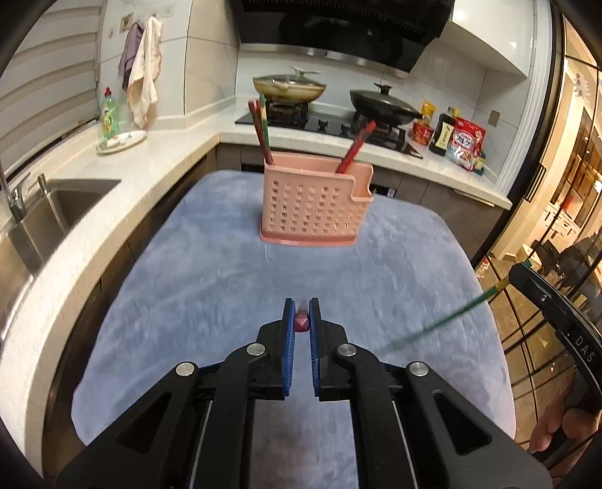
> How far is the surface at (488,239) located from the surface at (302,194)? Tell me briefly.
Just about 1152 millimeters.
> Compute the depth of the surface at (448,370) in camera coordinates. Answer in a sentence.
I'd estimate 268 millimeters.
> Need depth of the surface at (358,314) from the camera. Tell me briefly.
331 millimeters from the camera.
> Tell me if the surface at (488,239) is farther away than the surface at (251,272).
yes
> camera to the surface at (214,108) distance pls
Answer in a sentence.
It's 850 millimeters away.
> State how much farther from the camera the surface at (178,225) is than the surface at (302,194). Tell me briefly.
Roughly 55 millimeters farther from the camera.
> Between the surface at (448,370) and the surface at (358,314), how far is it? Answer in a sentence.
My estimate is 181 millimeters.
